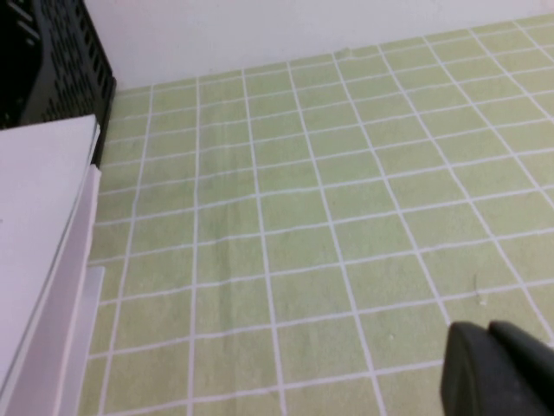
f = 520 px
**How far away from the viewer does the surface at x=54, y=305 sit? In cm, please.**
I'd say 22.9 centimeters.

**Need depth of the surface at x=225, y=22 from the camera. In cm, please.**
About 52.4 centimeters.

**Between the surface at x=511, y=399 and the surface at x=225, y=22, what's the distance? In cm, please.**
~50.2 centimeters

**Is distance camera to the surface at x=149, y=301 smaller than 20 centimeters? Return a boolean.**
False

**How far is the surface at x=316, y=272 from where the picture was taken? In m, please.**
Depth: 0.330 meters.

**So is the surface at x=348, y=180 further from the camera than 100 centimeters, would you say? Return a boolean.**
False

